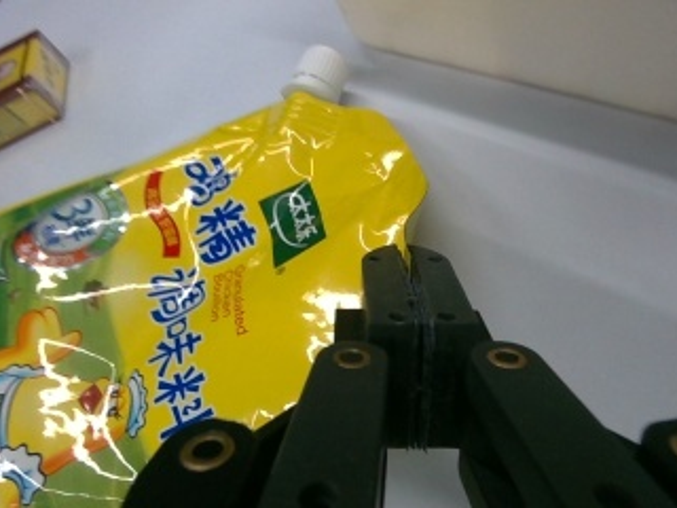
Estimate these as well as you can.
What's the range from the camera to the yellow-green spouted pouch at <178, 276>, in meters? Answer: 0.160 meters.
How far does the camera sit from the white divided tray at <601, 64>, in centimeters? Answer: 12.5 centimeters.
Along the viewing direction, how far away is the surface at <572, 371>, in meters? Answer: 0.111 meters.
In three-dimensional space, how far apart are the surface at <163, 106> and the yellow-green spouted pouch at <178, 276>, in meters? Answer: 0.113 meters.
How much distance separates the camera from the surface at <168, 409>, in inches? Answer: 5.2 inches.
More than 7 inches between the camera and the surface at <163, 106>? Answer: Yes.
